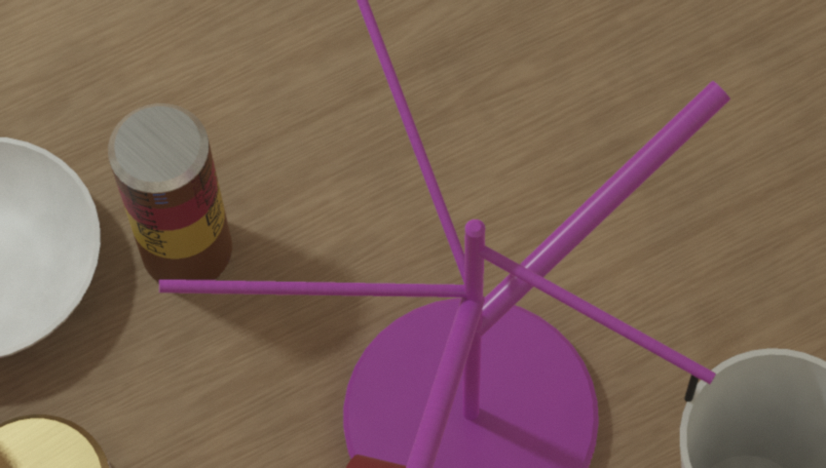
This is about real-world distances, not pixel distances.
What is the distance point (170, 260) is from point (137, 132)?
0.095 metres

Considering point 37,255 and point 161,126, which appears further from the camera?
point 37,255

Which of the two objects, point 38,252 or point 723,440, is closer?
point 723,440

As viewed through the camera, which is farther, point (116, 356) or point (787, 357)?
point (116, 356)

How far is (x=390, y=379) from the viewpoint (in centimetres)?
112.2

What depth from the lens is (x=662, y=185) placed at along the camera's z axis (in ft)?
3.893

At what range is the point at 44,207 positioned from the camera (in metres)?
1.176

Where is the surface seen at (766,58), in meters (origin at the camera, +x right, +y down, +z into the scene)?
(0.215, -0.106, 1.222)

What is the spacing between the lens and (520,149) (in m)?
1.199

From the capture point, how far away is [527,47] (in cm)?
122.9

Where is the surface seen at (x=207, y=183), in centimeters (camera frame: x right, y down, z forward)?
(-10.9, -2.7, 107.0)

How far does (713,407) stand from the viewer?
952mm

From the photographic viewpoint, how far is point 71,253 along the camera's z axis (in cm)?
116.2

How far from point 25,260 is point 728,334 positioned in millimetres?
407

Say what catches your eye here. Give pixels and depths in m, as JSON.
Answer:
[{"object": "can", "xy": [170, 193], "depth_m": 1.048}]

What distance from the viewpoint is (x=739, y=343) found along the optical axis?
3.749 ft

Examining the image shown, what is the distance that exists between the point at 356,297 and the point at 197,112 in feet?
0.515

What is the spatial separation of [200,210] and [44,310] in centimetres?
13.2
